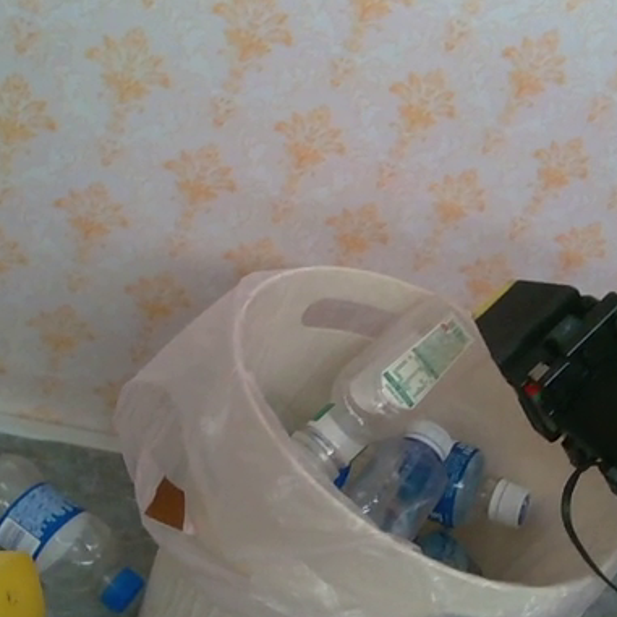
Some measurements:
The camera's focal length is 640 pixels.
Is it true that the white cap at pixel (x=509, y=501) is anywhere but the left half of the image?
=> yes
Is the gripper's right side, from the camera's view, the side facing the white cap at pixel (x=509, y=501)?
=> yes
